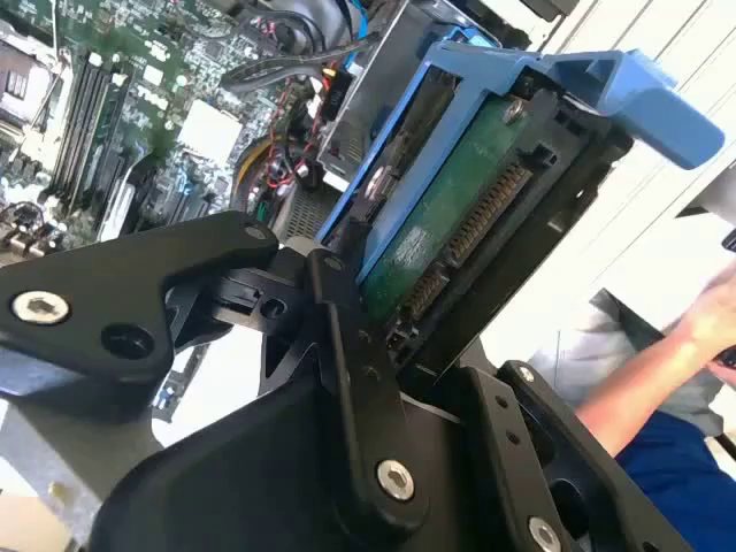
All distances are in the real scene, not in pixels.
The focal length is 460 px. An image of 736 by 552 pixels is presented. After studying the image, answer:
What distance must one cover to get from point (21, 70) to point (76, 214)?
0.127 meters

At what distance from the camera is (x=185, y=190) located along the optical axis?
1.433ft

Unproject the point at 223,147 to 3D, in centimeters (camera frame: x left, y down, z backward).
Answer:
(13.0, -11.5, -41.3)

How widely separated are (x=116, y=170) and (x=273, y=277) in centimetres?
39.0

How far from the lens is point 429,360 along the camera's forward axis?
109 mm

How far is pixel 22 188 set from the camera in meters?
0.433

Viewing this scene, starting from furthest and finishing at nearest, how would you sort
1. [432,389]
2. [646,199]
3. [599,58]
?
[646,199]
[432,389]
[599,58]

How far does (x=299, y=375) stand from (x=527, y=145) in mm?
63

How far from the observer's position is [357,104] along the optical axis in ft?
0.919

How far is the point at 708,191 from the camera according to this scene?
463mm

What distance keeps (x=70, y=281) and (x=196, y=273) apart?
0.075 feet

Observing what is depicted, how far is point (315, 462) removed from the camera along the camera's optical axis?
7.0 centimetres

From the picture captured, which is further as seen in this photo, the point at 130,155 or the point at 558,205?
the point at 130,155

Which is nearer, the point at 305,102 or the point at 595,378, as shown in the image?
the point at 305,102

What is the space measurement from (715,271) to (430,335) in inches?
27.94

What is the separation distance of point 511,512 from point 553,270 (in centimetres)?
47.6

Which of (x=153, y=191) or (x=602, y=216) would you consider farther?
(x=602, y=216)

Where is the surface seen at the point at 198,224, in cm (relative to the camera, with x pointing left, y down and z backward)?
(3.8, -1.1, -10.2)

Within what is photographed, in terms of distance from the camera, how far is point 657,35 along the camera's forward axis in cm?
38.3

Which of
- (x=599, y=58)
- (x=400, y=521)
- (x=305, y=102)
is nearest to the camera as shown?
(x=400, y=521)

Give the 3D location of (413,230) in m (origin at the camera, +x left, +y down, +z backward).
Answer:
(-0.012, -0.011, -0.115)

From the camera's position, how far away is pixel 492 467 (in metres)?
0.080

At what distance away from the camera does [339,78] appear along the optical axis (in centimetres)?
20.6
